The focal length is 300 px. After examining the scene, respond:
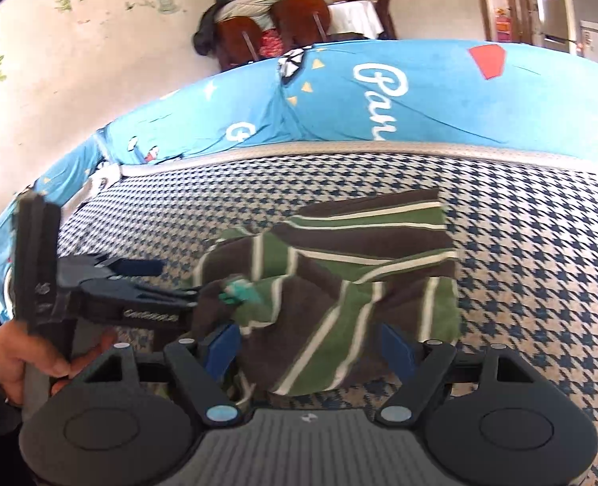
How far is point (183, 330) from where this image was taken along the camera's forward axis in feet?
0.581

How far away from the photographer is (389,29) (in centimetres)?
162.6

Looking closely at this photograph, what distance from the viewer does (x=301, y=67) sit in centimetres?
44.6

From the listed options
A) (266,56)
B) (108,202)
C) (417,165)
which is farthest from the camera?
(266,56)

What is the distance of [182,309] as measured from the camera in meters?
0.173

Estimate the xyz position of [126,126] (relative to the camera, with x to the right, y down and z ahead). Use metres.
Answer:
(-0.508, -0.349, 0.718)

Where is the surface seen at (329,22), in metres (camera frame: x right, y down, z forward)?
(0.156, -1.229, 1.304)

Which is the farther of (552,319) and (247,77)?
(247,77)

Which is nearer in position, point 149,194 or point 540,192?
point 540,192

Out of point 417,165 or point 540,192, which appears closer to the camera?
point 540,192

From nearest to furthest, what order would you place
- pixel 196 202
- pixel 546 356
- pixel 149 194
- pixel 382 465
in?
pixel 382 465
pixel 546 356
pixel 196 202
pixel 149 194

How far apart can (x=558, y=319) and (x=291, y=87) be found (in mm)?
500

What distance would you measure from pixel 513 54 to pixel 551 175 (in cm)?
18.7

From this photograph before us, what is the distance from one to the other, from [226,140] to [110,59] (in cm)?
119.0

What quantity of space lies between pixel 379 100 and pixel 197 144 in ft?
1.357

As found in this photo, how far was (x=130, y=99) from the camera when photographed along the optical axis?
4.074 feet

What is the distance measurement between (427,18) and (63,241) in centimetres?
414.3

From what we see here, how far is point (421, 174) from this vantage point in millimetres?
352

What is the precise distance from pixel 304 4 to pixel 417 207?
1576 millimetres

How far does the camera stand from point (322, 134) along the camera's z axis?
0.480 meters

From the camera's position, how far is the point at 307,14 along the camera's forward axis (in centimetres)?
127.8

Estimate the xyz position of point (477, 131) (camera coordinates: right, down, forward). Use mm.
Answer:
(261, -169, 357)

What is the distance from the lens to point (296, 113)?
48.3cm
